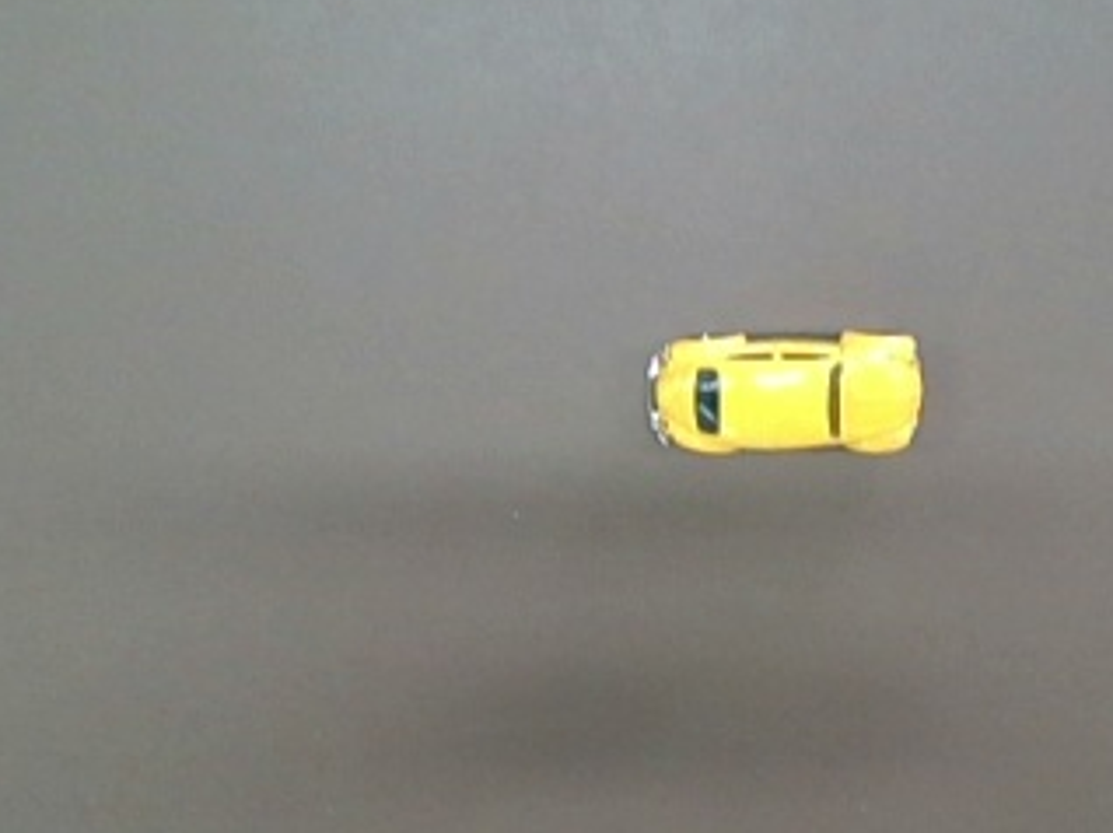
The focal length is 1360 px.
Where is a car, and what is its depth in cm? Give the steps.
Pixel: (782, 393)
Opposite edges: (649, 392), (922, 392)
Span in pixels = 922 − 649 = 273 px
True span ≈ 10.8 cm
Distance from the camera = focal length × true span ÷ span in pixels = 1360 × 10.8 ÷ 273 = 53.8 cm
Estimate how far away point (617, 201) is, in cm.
53.7
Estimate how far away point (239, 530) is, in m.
0.56
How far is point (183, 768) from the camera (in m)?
0.59
